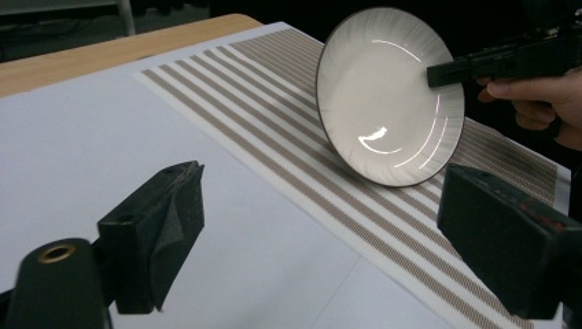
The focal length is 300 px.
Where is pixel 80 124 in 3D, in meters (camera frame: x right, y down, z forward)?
(-0.199, -0.038, 0.280)

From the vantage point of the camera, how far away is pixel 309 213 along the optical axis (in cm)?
26.0

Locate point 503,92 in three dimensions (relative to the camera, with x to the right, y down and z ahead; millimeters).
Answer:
(217, -73, 299)

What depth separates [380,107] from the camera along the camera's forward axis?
12.50 inches

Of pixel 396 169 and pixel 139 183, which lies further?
pixel 396 169

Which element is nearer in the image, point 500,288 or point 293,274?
point 500,288

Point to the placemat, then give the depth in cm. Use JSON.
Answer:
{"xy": [275, 103], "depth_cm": 35.9}

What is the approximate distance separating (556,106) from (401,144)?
15.0 cm

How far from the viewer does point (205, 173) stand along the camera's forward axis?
0.27 metres

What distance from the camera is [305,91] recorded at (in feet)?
1.28

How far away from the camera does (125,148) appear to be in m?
0.27

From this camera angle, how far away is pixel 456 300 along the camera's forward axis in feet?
0.75

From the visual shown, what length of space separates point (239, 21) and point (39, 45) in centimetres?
125.9

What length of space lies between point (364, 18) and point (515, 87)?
167 mm

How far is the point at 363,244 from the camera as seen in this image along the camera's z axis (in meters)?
0.25

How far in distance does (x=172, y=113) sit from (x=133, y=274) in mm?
275

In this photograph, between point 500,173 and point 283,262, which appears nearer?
point 283,262

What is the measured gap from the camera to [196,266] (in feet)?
0.69
